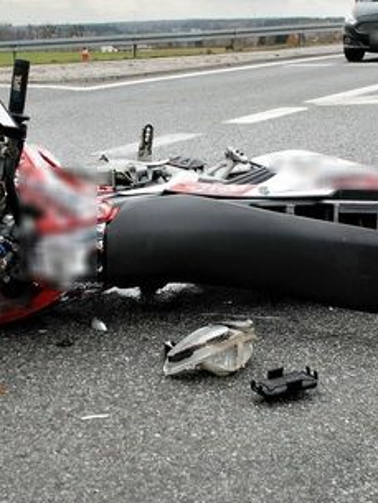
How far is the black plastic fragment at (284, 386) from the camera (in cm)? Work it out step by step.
Opposite edges: (251, 389), (318, 375)
Actual size ≈ 21.5 cm
Size in the image = √((318 - 251)² + (389 - 375)²) = 68 px
Focal length ≈ 960 px
Distance = focal length × actual size / size in the image = 960 × 21.5 / 68 = 303.5 cm
